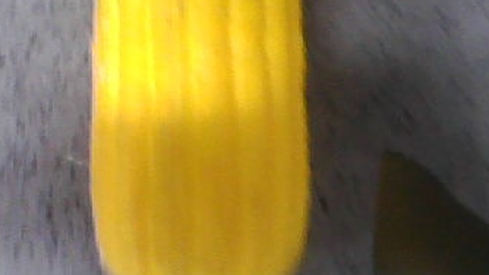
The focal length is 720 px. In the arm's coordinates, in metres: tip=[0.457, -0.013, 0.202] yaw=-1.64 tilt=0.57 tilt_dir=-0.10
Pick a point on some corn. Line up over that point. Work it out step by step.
Corn: pixel (201, 167)
Where the gripper would land: (190, 224)
Error right in the image ≈ 0.003 m
Error up in the image ≈ 0.012 m
Image right, in the arm's axes = (cos(yaw), sin(yaw)) = (cos(-1.64), sin(-1.64)) = (-0.069, -0.998)
Image up, in the arm's axes = (-sin(yaw), cos(yaw)) = (0.998, -0.069)
Move = error right × image right + error up × image up = 0.003 × (-0.069, -0.998) + 0.012 × (0.998, -0.069) = (0.012, -0.004) m
Goal = tip + move = (0.457, -0.013) + (0.012, -0.004) = (0.469, -0.017) m
Distance to move = √(0.012² + (-0.004)²) = 0.013 m
Lined up to begin with (within 0.02 m)? 0.013 < 0.02, so yes
